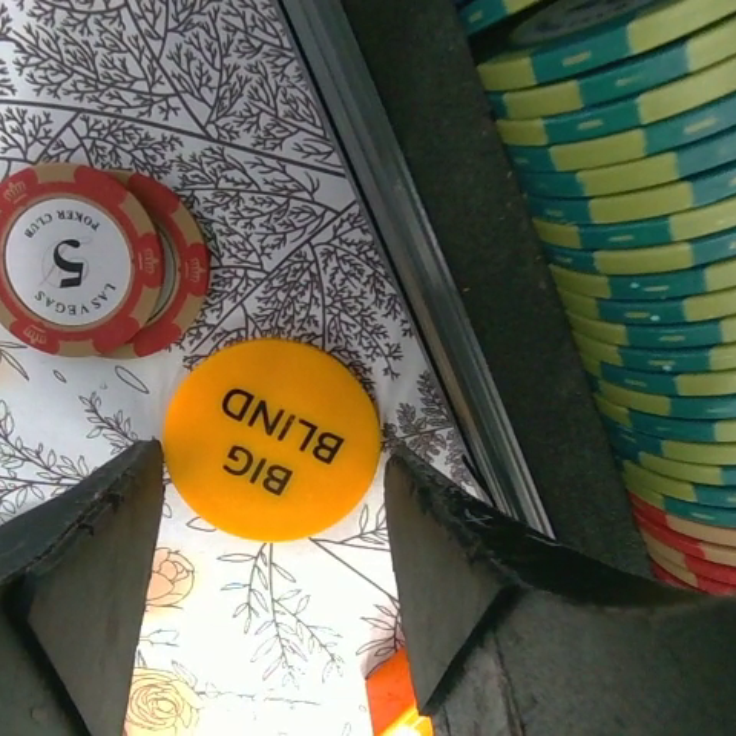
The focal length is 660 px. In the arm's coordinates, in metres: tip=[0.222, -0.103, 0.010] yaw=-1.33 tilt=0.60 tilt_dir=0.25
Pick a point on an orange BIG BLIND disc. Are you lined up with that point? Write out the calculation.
Orange BIG BLIND disc: at (273, 422)
Where the gripper would land if lowered straight down: (269, 458)
Gap right in the picture ≈ 0.000 m
Gap up in the picture ≈ 0.010 m
Picture right, in the arm's axes = (cos(yaw), sin(yaw)) = (cos(-1.33), sin(-1.33)) = (0.238, -0.971)
Picture up, in the arm's axes = (-sin(yaw), cos(yaw)) = (0.971, 0.238)
Move = gap right × picture right + gap up × picture up = 0.000 × (0.238, -0.971) + 0.010 × (0.971, 0.238) = (0.010, 0.002) m
Goal = tip + move = (0.222, -0.103) + (0.010, 0.002) = (0.232, -0.101) m
Distance to move = √(0.010² + 0.002²) = 0.010 m
Lined up (within 0.02 m)? 0.010 < 0.02, so yes
